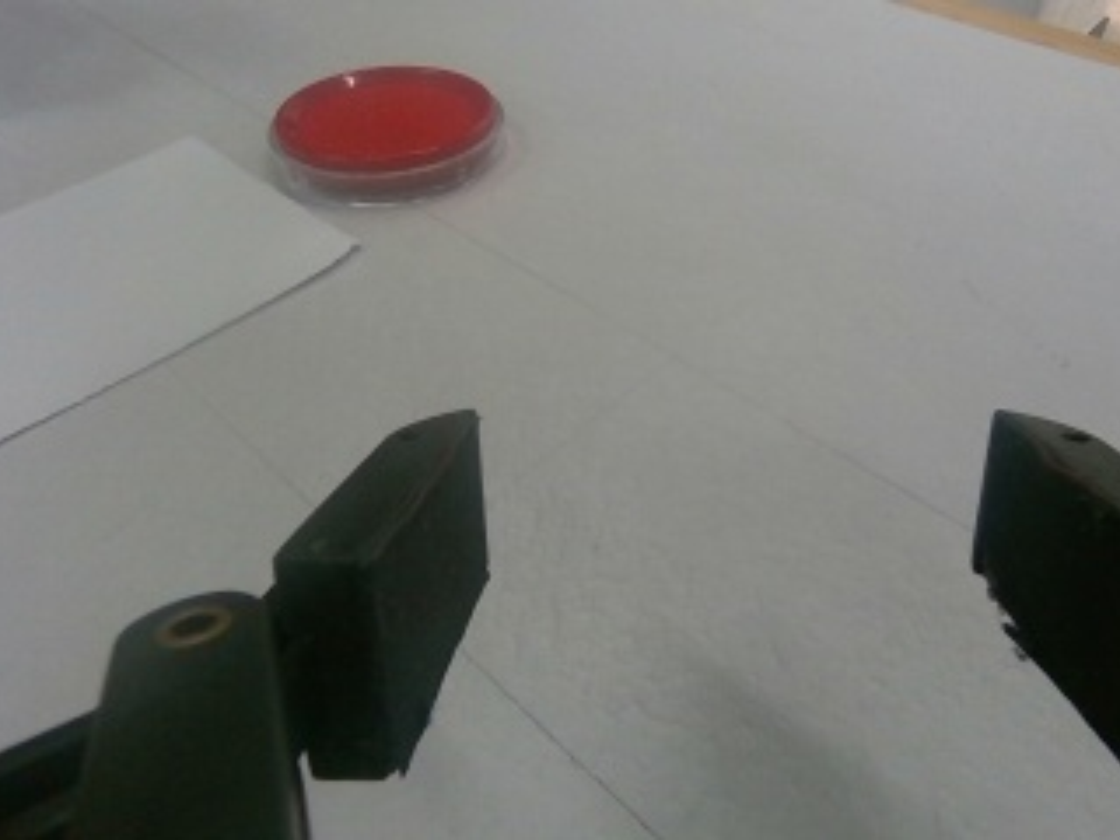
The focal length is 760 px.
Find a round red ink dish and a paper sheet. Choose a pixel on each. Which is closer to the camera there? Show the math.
Round red ink dish: at (383, 134), depth ≈ 25.8 cm
Paper sheet: at (78, 288), depth ≈ 21.5 cm
Depths: 21.5 < 25.8
Closer to the camera: paper sheet
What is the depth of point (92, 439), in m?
0.18
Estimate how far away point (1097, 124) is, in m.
0.31
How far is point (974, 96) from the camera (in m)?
0.32
